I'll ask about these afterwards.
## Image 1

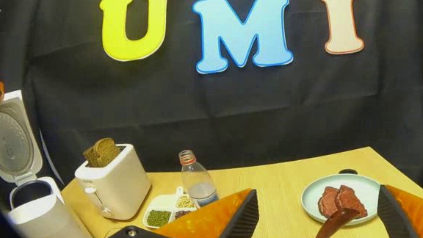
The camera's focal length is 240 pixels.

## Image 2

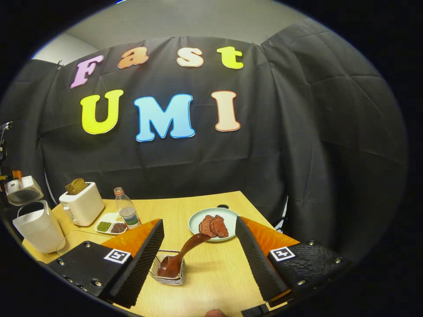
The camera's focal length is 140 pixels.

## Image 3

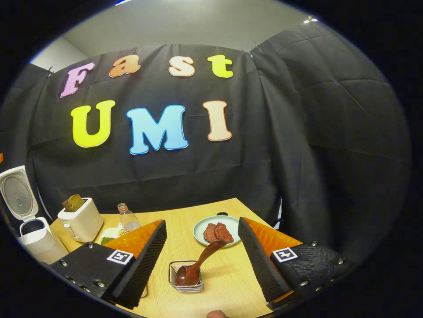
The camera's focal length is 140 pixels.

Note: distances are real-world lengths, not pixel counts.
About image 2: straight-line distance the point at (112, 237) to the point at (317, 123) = 1179 millimetres
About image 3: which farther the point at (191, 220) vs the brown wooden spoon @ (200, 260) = the point at (191, 220)
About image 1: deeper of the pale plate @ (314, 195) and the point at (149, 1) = the point at (149, 1)
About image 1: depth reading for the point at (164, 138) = 946 millimetres
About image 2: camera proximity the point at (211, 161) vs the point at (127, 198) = the point at (127, 198)
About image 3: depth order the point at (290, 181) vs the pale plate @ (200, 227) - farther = the point at (290, 181)
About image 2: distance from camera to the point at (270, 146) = 882 millimetres
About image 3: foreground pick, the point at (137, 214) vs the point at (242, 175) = the point at (137, 214)
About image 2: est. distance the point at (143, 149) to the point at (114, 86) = 540 millimetres
